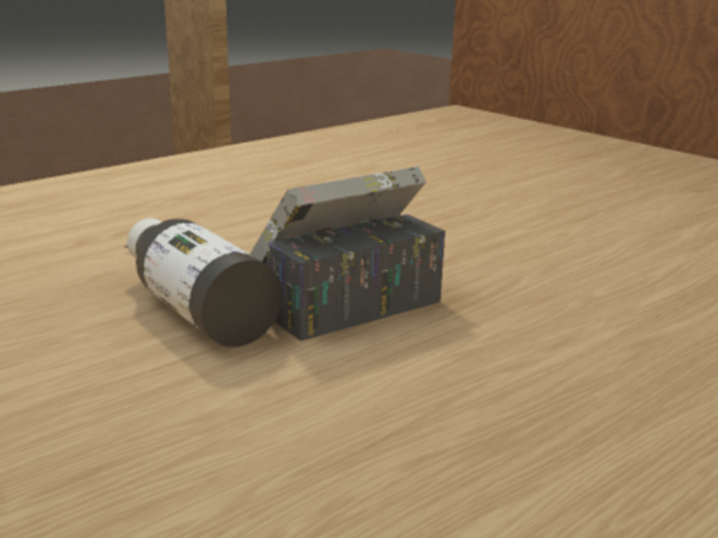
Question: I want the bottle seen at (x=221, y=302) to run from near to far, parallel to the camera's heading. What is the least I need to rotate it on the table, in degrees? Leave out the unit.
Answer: 38

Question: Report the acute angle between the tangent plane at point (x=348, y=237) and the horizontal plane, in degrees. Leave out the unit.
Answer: 0

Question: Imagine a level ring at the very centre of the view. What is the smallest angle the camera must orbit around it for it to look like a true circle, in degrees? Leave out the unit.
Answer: 68

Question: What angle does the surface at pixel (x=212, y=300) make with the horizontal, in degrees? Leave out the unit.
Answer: 89

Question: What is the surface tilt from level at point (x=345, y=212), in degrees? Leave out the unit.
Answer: 49

